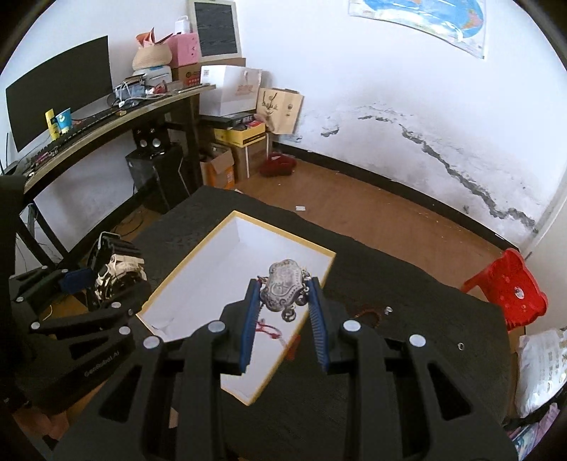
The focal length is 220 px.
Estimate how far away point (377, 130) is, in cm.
130.5
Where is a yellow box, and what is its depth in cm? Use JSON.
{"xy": [245, 138], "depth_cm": 126.9}
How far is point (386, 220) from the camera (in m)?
1.325
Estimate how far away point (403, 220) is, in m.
1.331
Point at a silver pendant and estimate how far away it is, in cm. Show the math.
Position in the image: (286, 288)
Endpoints: (268, 309), (299, 267)
Apparent size = √((299 - 268)² + (309 - 267)²) = 52 px
Physical size ≈ 3.1 cm
Distance from the camera = focal length · physical size / apparent size = 220 · 3.1 / 52 = 13.1 cm
